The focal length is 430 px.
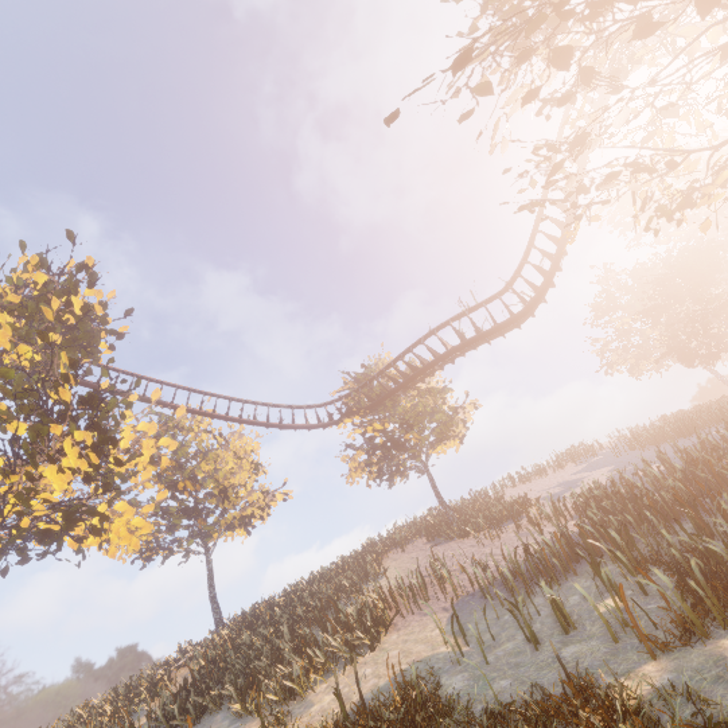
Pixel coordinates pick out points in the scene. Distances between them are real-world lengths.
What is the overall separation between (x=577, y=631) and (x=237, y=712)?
391 inches

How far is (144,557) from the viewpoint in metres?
27.0

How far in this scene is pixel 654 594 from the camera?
29.3 feet

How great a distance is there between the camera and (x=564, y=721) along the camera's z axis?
249 inches

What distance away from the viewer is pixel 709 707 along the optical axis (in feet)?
17.3

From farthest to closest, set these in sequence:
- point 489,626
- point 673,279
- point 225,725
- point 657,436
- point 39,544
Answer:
point 673,279
point 657,436
point 39,544
point 225,725
point 489,626

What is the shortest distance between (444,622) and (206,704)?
8.21m

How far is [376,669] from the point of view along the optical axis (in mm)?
11768

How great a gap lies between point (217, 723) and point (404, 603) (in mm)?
6602

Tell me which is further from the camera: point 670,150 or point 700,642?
point 670,150

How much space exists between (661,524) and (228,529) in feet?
74.3

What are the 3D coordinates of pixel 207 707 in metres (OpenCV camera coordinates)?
(-5.31, 11.51, 14.98)

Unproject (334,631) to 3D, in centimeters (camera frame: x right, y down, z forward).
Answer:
(-109, 930, 1562)

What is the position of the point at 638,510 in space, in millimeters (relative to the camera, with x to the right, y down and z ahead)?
(8169, 4342, 13699)

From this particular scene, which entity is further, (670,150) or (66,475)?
(66,475)

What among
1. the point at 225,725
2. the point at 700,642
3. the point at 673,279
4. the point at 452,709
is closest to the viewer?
the point at 700,642

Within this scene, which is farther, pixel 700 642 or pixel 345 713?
pixel 345 713

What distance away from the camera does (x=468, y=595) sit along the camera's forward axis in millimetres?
14372

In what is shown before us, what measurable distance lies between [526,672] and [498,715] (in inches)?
49.0

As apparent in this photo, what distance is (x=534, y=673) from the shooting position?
26.3 feet

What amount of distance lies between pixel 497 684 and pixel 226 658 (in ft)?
52.8

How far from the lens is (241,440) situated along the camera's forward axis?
29.2 m

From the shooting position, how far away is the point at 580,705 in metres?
6.10
